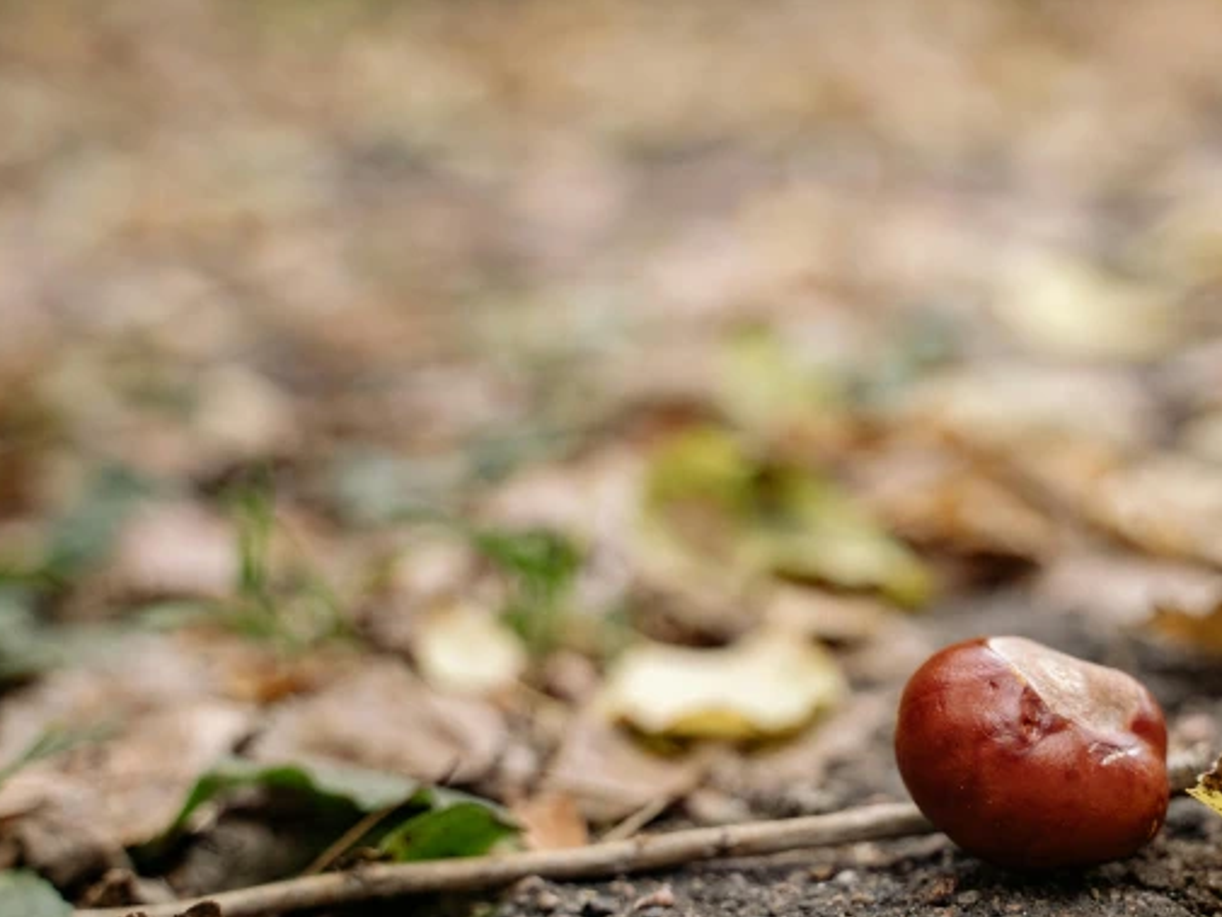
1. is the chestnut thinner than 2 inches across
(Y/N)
Y
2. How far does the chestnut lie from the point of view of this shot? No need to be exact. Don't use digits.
nine inches
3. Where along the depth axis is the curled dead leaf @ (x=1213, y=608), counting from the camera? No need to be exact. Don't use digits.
eleven inches
